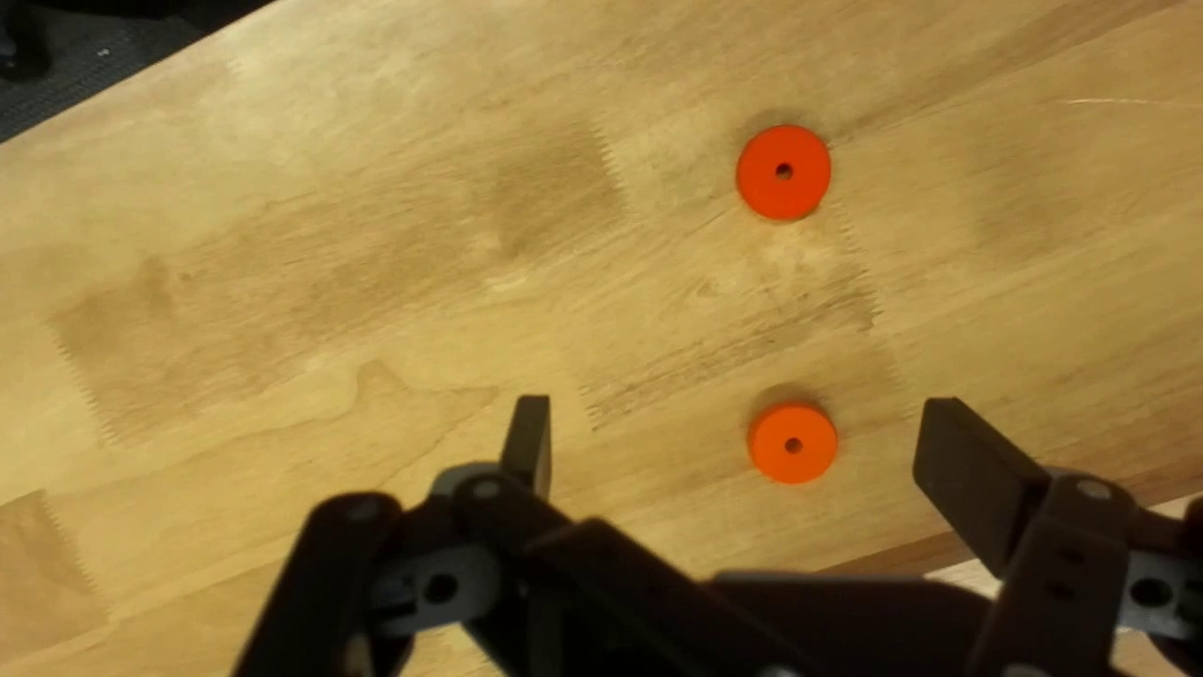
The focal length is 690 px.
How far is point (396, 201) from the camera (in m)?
0.30
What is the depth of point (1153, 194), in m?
0.27
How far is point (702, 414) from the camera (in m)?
0.30
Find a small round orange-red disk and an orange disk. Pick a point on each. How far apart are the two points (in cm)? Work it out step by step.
Small round orange-red disk: pixel (783, 170), depth: about 28.0 cm
Orange disk: pixel (791, 433), depth: about 28.9 cm
Difference across the image: about 10.8 cm
Depth difference = 28.9 - 28.0 = 0.9 cm
Distance = sqrt(difference across the image^2 + depth difference^2) = sqrt(10.8^2 + 0.9^2) = 10.8 cm
